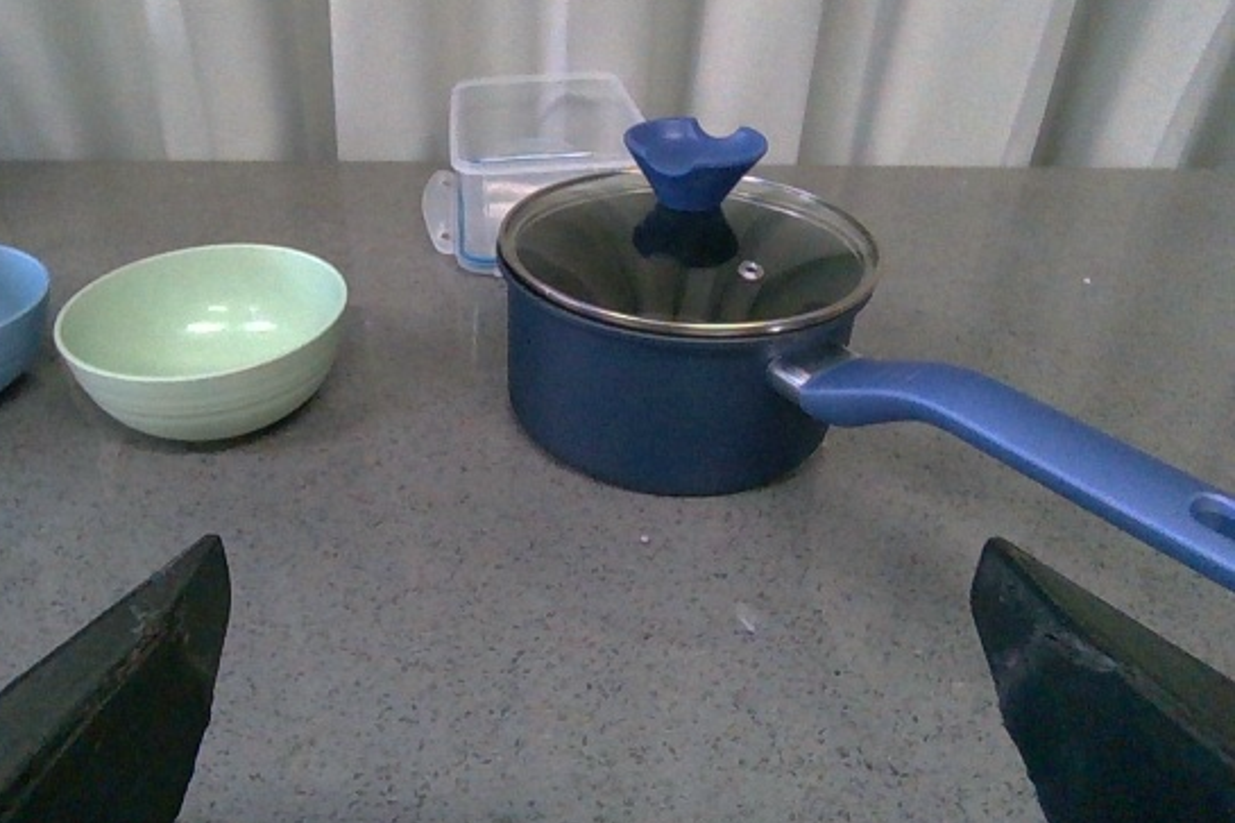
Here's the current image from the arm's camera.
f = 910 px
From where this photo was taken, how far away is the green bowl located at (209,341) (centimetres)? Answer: 48.8 centimetres.
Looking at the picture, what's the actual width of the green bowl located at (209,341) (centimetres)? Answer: 12.5 centimetres.
